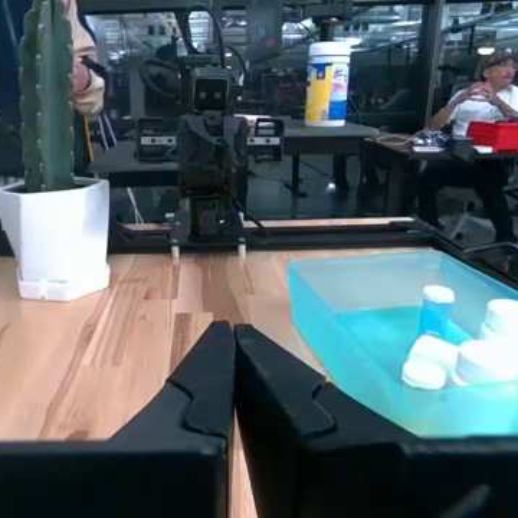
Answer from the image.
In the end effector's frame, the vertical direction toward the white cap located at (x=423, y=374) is down.
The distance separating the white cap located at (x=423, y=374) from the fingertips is 26.3 cm.
